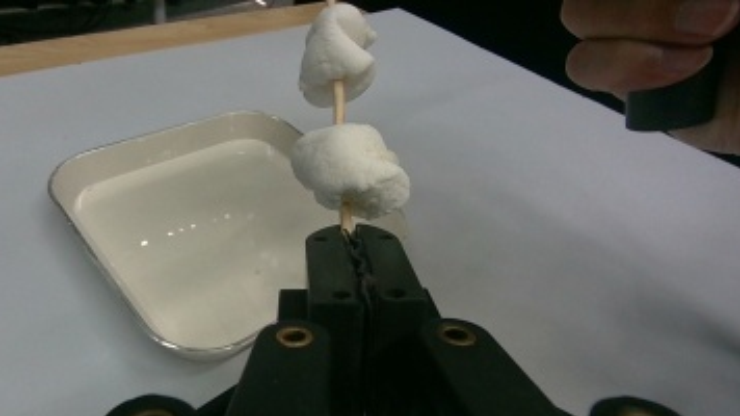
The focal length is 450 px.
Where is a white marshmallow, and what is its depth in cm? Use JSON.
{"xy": [344, 163], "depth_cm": 11.8}
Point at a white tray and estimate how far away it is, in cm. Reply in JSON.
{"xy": [183, 202], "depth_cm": 25.7}
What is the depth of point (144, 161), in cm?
27.2
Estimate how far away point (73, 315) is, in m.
0.199
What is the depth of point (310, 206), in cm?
27.1
